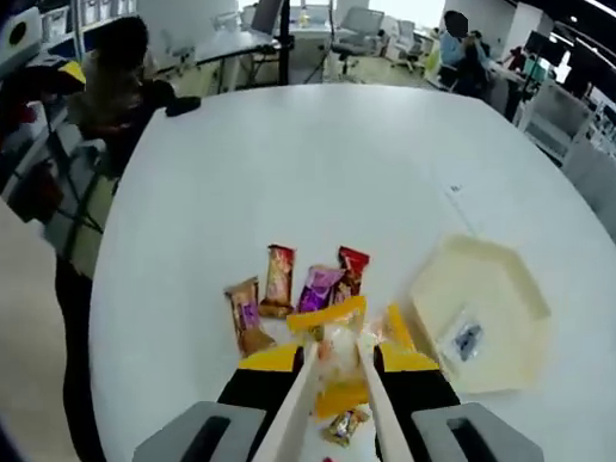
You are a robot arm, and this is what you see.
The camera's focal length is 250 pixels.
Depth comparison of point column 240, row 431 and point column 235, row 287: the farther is point column 235, row 287.
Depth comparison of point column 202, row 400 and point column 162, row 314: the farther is point column 162, row 314.
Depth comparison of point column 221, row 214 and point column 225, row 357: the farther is point column 221, row 214.
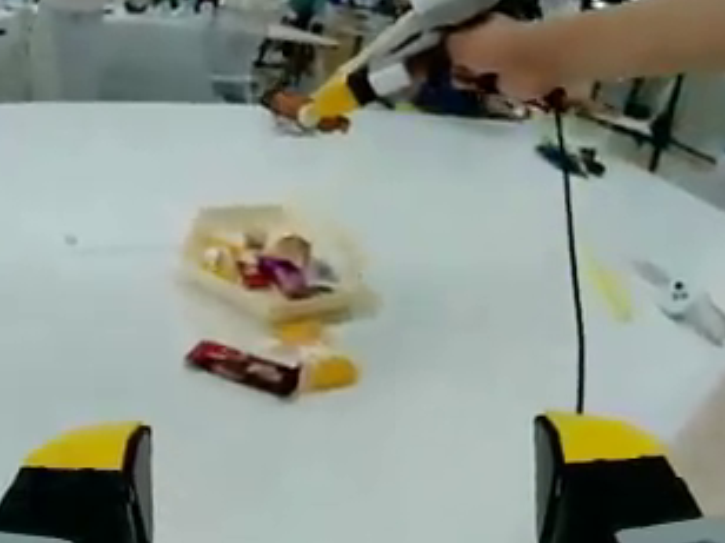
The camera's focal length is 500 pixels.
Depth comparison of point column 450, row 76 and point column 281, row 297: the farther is point column 281, row 297.
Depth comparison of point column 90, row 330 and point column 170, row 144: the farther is point column 170, row 144.
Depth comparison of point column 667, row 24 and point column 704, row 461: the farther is point column 704, row 461.
